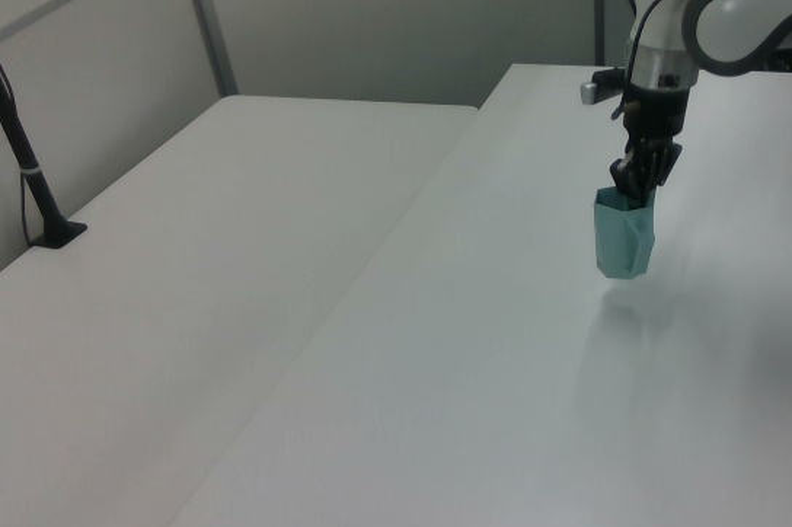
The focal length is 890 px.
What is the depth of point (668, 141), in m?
1.139
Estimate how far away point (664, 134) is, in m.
1.084
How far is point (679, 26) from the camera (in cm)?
101.0
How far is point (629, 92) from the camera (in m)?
1.088
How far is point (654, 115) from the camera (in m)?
1.071
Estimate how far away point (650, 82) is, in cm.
104.8
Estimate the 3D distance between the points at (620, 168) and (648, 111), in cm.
7.5
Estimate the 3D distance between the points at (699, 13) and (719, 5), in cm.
2.3
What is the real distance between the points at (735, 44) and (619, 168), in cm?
23.6
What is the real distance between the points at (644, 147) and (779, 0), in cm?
26.4
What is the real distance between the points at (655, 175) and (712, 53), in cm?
25.0
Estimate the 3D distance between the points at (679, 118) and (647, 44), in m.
0.104
